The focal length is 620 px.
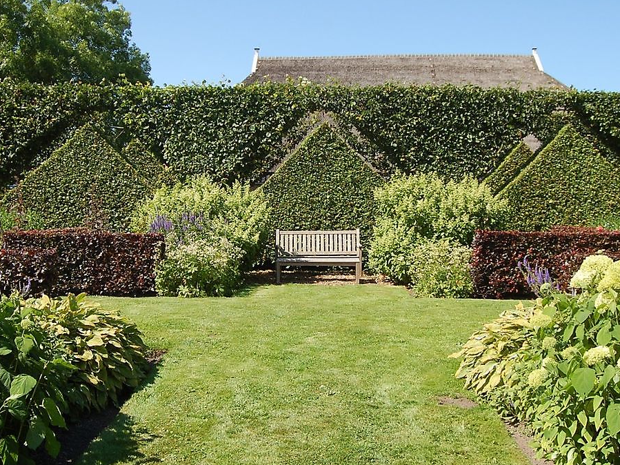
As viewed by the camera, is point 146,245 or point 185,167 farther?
point 185,167

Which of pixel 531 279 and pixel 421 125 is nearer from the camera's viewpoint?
pixel 531 279

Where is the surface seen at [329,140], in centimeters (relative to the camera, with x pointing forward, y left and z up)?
(1302, -40, 194)

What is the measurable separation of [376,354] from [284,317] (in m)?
1.99

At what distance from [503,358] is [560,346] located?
137 centimetres

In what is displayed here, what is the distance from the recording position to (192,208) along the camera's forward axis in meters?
11.1

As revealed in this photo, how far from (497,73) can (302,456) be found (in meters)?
17.4

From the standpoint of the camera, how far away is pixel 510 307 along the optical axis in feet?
28.2

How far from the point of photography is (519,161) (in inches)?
517

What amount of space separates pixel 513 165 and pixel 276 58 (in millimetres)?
8886

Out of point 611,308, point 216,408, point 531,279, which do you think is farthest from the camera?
point 531,279

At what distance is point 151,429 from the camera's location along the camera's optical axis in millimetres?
4430

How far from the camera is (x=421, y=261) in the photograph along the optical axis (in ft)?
33.9

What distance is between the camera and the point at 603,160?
1322 centimetres

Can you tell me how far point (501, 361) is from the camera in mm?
5122

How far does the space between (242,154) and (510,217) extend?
5.71 metres

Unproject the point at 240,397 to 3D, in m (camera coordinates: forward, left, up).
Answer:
(5.09, 0.57, -1.35)

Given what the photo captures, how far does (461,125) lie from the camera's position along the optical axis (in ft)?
43.0

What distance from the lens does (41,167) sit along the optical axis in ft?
42.0

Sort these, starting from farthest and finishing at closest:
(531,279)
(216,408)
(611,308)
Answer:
(531,279), (216,408), (611,308)

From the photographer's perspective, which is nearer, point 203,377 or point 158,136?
point 203,377

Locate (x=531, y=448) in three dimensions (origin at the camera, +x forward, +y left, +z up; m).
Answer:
(4.18, -1.48, -1.44)

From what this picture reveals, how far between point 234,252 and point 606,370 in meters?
7.63
